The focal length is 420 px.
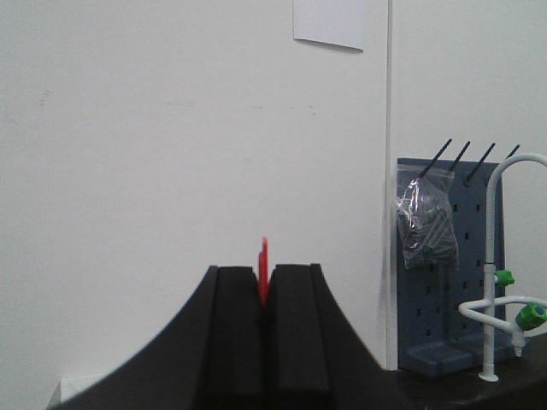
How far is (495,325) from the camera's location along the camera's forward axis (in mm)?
899

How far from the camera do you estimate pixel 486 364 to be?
103.2 centimetres

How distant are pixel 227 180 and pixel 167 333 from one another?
831mm

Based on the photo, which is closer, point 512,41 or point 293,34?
point 293,34

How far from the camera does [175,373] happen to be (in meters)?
0.071

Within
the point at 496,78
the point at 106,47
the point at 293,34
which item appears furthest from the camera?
the point at 496,78

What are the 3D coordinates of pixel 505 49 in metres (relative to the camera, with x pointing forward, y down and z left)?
(1.313, -0.421, -0.744)

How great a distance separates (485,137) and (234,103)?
806 millimetres

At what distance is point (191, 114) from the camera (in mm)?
875

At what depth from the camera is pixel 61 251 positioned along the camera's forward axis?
30.22 inches

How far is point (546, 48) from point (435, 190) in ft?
2.417

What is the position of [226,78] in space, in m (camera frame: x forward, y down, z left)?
(0.910, -0.234, 0.080)

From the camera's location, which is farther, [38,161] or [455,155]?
[455,155]

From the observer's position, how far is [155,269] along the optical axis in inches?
33.12

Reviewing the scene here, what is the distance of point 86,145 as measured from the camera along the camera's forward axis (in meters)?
0.787

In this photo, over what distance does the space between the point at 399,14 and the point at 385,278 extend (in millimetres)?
696

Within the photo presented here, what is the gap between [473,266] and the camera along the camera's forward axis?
121.4cm

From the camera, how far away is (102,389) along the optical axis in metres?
0.066

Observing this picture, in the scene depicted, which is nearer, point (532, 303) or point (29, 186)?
point (29, 186)

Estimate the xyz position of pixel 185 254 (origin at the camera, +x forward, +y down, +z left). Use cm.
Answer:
(86.8, 13.9, 16.2)

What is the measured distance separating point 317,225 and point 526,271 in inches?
31.37

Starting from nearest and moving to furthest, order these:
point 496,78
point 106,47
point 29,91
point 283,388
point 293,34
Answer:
point 283,388, point 29,91, point 106,47, point 293,34, point 496,78

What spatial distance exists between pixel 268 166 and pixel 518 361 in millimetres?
875
